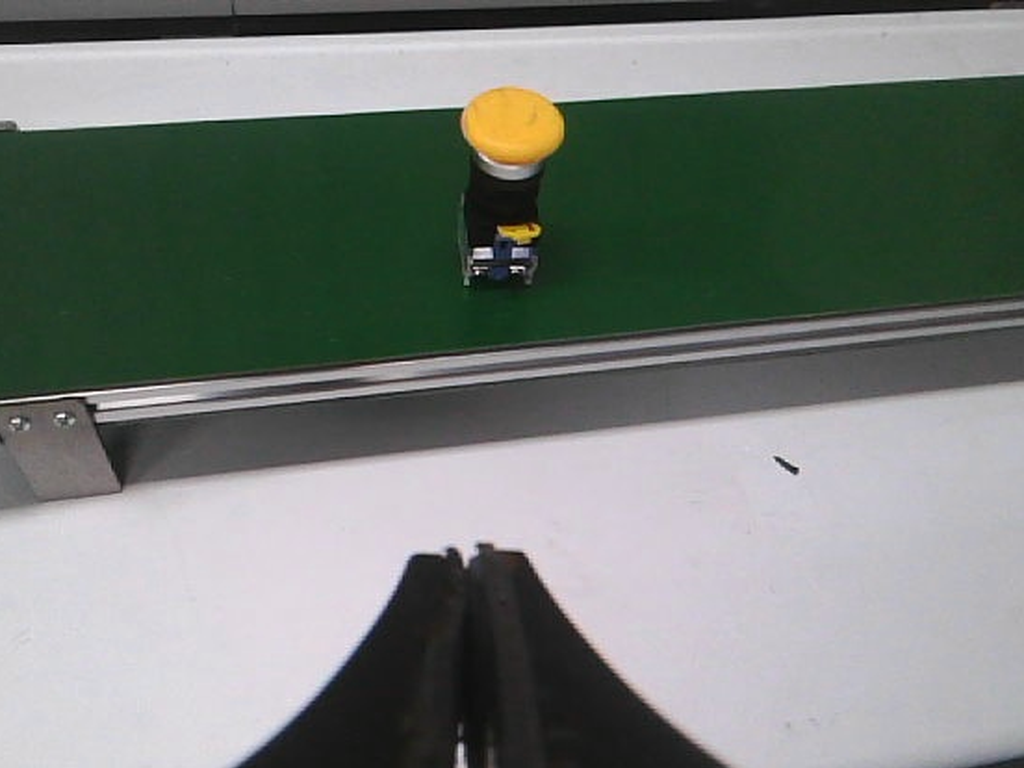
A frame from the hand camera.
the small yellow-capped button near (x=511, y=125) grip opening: 0.036 m
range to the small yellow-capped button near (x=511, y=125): 0.328 m
